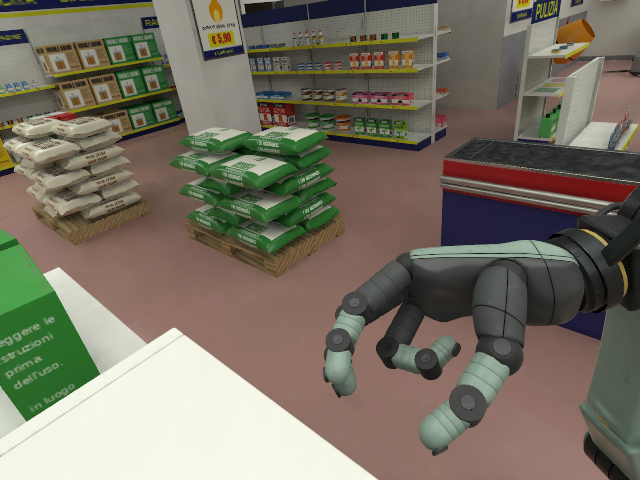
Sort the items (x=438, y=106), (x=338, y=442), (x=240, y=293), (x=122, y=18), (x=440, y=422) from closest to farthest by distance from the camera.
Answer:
(x=440, y=422)
(x=338, y=442)
(x=240, y=293)
(x=438, y=106)
(x=122, y=18)

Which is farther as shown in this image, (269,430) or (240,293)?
(240,293)

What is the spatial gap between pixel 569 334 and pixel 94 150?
4.08 m

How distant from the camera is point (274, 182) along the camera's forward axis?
2.72 metres

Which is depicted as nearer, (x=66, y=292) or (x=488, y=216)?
(x=66, y=292)

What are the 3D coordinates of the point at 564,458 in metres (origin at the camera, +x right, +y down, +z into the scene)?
(0.965, 0.863, 1.570)

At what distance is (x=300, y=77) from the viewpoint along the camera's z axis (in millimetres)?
6242

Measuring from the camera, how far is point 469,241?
2321 millimetres

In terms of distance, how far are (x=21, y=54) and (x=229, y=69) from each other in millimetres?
4208

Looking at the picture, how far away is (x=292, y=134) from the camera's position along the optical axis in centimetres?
289.7

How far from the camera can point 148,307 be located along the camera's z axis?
109.39 inches

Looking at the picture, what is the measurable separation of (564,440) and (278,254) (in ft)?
6.47

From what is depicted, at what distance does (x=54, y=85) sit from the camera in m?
6.59

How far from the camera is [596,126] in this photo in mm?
2572

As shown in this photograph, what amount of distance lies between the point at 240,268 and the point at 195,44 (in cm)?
287.5

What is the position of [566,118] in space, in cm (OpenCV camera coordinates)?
(133.8, -65.9, 215.8)

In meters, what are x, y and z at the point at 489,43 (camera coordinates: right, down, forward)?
(2.560, -2.968, 6.005)

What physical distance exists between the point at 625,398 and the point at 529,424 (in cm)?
159.9

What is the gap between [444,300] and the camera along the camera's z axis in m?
0.32

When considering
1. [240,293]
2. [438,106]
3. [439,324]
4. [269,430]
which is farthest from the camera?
[438,106]

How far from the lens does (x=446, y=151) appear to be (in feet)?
16.10

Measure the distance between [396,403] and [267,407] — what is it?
1827 millimetres
